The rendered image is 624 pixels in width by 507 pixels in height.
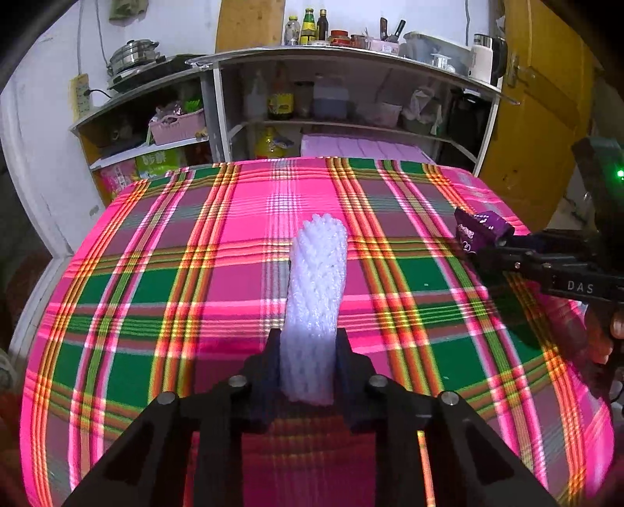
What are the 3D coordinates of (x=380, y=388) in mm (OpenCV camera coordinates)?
(24, 40, 73)

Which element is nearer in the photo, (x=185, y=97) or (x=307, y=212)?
(x=307, y=212)

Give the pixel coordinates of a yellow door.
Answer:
(538, 98)

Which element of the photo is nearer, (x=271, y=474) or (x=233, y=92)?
(x=271, y=474)

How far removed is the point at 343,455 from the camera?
0.093 meters

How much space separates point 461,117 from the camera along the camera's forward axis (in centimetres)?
81.9

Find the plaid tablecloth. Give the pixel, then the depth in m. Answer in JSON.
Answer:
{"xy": [176, 273], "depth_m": 0.169}

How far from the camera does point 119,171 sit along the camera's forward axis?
778mm

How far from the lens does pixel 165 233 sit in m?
0.201

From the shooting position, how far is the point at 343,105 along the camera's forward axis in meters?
0.862

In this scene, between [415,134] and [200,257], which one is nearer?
[200,257]

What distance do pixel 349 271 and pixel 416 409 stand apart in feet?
0.384

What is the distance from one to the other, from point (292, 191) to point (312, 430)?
22.1cm

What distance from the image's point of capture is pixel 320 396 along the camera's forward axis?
0.094 metres

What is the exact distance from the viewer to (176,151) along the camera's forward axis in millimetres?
772

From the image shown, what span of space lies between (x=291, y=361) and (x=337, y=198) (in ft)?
0.601

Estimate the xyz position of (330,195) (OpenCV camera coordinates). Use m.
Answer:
(0.023, -0.081, 0.241)

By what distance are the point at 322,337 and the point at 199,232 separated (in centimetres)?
15.8

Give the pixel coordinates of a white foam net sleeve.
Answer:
[318, 296]

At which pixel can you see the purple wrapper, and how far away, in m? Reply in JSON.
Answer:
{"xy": [480, 230], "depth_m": 0.159}

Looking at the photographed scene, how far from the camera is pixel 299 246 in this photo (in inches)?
5.59
